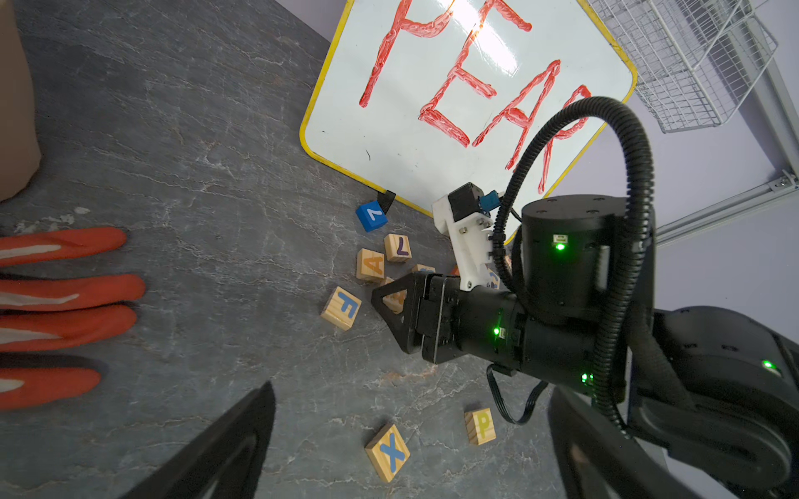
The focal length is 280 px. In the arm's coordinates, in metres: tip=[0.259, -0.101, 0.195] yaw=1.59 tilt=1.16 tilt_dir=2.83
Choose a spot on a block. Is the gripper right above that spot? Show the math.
Block: pixel (387, 451)
Spot straight below the gripper: (264, 426)
Error right in the picture ≈ 0.106 m
Error up in the picture ≈ -0.017 m
Picture right, in the arm's axes = (cos(yaw), sin(yaw)) = (cos(1.59), sin(1.59)) = (-0.019, 1.000)
Picture up, in the arm's axes = (-sin(yaw), cos(yaw)) = (-1.000, -0.019)
Move = error right · picture right + error up · picture up = 0.106 · (-0.019, 1.000) + (-0.017) · (-1.000, -0.019) = (0.015, 0.106) m
Target = tip + move = (0.259, -0.101) + (0.015, 0.106) = (0.274, 0.005) m
Distance to move = √(0.015² + 0.106²) = 0.107 m
Lined up (within 0.02 m)? 0.107 ≥ 0.02, so no
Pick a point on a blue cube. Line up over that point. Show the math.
Blue cube: pixel (370, 213)
Spot straight below the gripper: (264, 426)
Error right in the picture ≈ 0.067 m
Error up in the picture ≈ 0.217 m
Picture right, in the arm's axes = (cos(yaw), sin(yaw)) = (cos(1.59), sin(1.59)) = (-0.019, 1.000)
Picture up, in the arm's axes = (-sin(yaw), cos(yaw)) = (-1.000, -0.019)
Move = error right · picture right + error up · picture up = 0.067 · (-0.019, 1.000) + 0.217 · (-1.000, -0.019) = (-0.218, 0.063) m
Target = tip + move = (0.259, -0.101) + (-0.218, 0.063) = (0.041, -0.038) m
Distance to move = √((-0.218)² + 0.063²) = 0.227 m
Lined up before the move (within 0.02 m)? 0.227 ≥ 0.02, so no
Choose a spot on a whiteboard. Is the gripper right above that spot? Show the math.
Whiteboard: pixel (434, 85)
Spot straight below the gripper: (264, 426)
Error right in the picture ≈ 0.070 m
Error up in the picture ≈ 0.310 m
Picture right, in the arm's axes = (cos(yaw), sin(yaw)) = (cos(1.59), sin(1.59)) = (-0.019, 1.000)
Picture up, in the arm's axes = (-sin(yaw), cos(yaw)) = (-1.000, -0.019)
Move = error right · picture right + error up · picture up = 0.070 · (-0.019, 1.000) + 0.310 · (-1.000, -0.019) = (-0.311, 0.064) m
Target = tip + move = (0.259, -0.101) + (-0.311, 0.064) = (-0.052, -0.037) m
Distance to move = √((-0.311)² + 0.064²) = 0.318 m
Lined up (within 0.02 m)? 0.318 ≥ 0.02, so no
